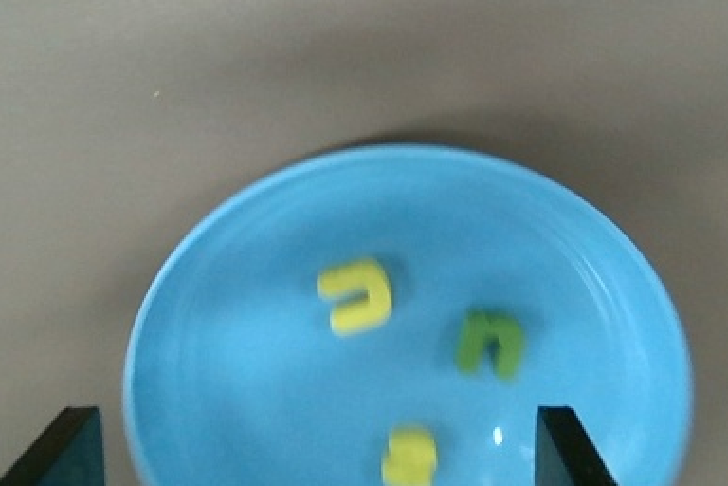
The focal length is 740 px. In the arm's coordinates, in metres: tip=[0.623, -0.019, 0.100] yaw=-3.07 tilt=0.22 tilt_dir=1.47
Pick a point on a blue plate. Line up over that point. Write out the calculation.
Blue plate: at (262, 412)
Spot straight below the gripper: (348, 238)
Error right in the image ≈ -0.035 m
Error up in the image ≈ -0.070 m
Image right, in the arm's axes = (cos(yaw), sin(yaw)) = (cos(-3.07), sin(-3.07)) = (-0.997, -0.072)
Image up, in the arm's axes = (-sin(yaw), cos(yaw)) = (0.072, -0.997)
Move = error right × image right + error up × image up = -0.035 × (-0.997, -0.072) + (-0.070) × (0.072, -0.997) = (0.030, 0.072) m
Goal = tip + move = (0.623, -0.019) + (0.030, 0.072) = (0.653, 0.053) m
Length of the move = √(0.030² + 0.072²) = 0.078 m
Lined up already (within 0.02 m)? 0.078 ≥ 0.02, so no
